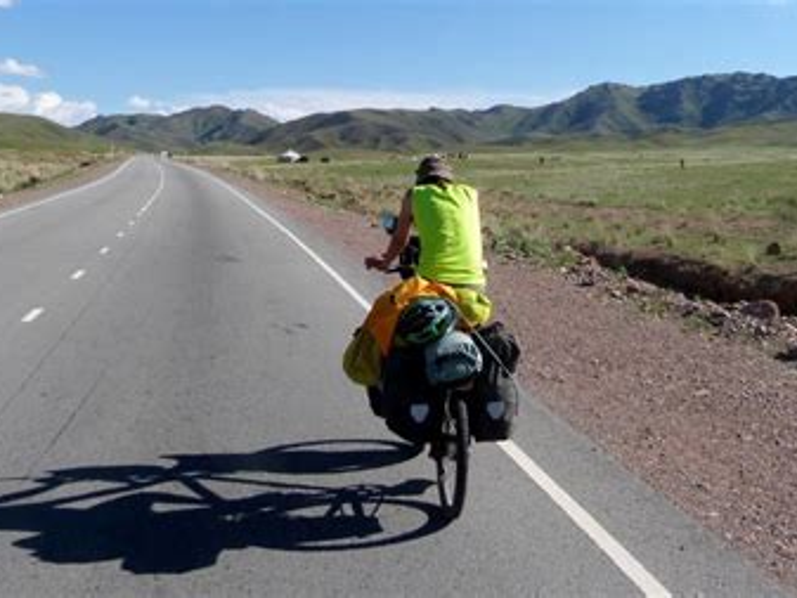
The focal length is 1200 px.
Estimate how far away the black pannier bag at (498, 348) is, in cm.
670.7
